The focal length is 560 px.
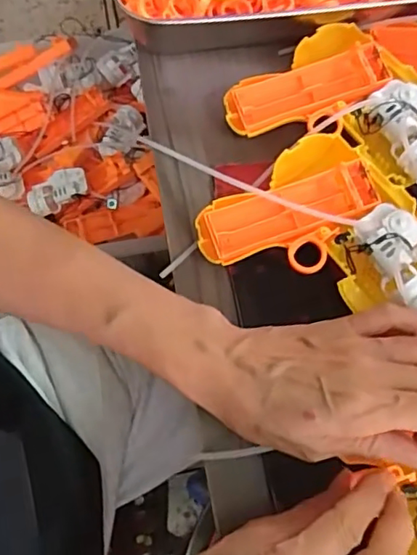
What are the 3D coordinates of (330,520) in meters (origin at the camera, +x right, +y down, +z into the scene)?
(0.058, 0.116, 0.278)

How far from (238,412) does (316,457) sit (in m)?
0.046

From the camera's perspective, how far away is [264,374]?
30.2 cm

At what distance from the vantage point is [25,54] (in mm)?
652

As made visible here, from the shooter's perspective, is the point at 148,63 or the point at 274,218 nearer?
the point at 274,218

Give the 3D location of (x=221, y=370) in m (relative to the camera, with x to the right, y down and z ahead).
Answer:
(0.007, 0.050, 0.308)

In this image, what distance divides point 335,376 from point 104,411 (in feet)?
0.709

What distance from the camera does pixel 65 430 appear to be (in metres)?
0.420

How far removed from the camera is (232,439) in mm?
345

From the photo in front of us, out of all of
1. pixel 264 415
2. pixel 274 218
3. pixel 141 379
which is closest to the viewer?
pixel 264 415

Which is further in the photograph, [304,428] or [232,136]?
[232,136]

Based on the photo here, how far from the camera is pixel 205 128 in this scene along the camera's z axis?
41.6cm

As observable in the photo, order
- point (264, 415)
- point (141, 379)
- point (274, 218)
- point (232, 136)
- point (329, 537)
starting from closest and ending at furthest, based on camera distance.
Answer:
point (329, 537)
point (264, 415)
point (274, 218)
point (232, 136)
point (141, 379)

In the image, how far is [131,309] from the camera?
31.3 cm

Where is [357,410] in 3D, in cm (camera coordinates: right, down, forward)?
(7.4, 6.5, 28.3)

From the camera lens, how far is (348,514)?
0.920 ft

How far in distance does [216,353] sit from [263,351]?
0.086ft

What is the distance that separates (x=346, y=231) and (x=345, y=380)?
0.107 metres

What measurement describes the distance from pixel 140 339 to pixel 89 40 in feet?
1.596

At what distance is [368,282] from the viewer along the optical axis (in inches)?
14.31

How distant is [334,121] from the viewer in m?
0.385

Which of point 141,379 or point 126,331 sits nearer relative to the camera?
point 126,331

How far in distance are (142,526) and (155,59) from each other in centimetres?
40.7
